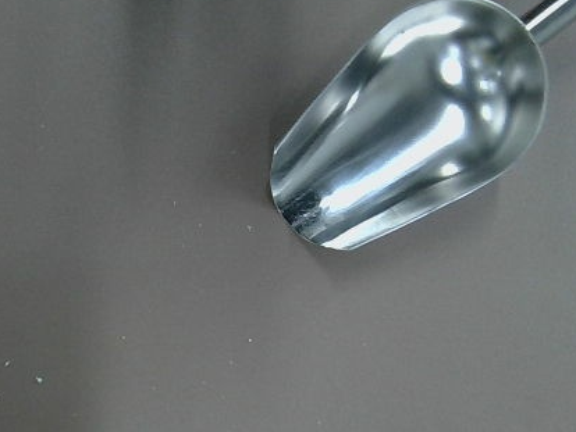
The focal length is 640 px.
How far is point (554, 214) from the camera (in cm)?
36.8
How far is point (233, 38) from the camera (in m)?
0.356
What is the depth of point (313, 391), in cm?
36.0
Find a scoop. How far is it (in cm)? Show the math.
Pixel: (433, 110)
Edges: (382, 27), (515, 160)
Apparent size = √((515 − 382)² + (160 − 27)²) = 188 px
Real size ≈ 9.7 cm
Depth = focal length × real size ÷ apparent size = 640 × 9.7 ÷ 188 = 33.0 cm
